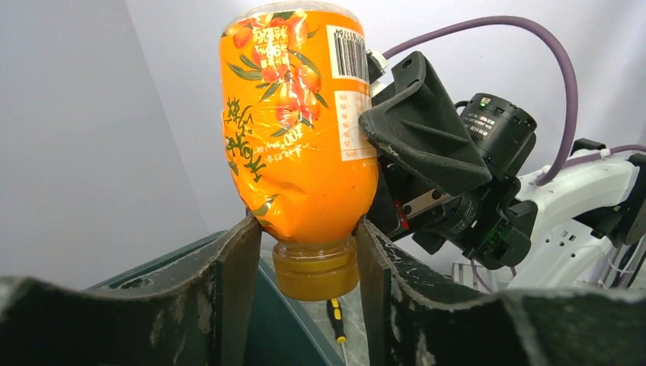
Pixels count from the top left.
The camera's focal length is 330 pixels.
further back: the point at <54, 186> or the point at <184, 104> ... point at <184, 104>
lens-to-point at <563, 210> distance (centimeters) ... 34
closest to lens, the point at <48, 52> or the point at <195, 300> ... point at <195, 300>
